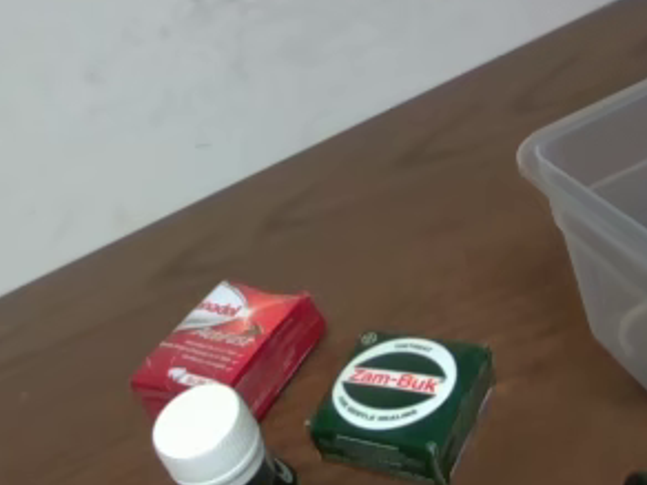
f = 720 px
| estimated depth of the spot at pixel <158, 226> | 62.6 cm |
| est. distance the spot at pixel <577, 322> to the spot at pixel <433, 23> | 35.3 cm |
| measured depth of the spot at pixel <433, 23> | 62.7 cm |
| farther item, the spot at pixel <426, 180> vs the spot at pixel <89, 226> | the spot at pixel <89, 226> |
